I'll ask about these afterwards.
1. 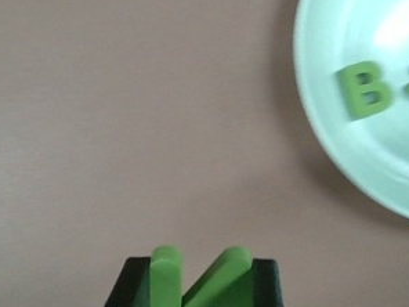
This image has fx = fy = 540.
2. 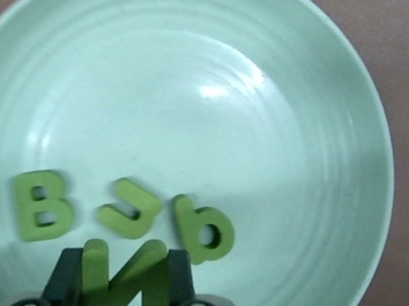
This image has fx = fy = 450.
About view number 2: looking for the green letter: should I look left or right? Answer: Left.
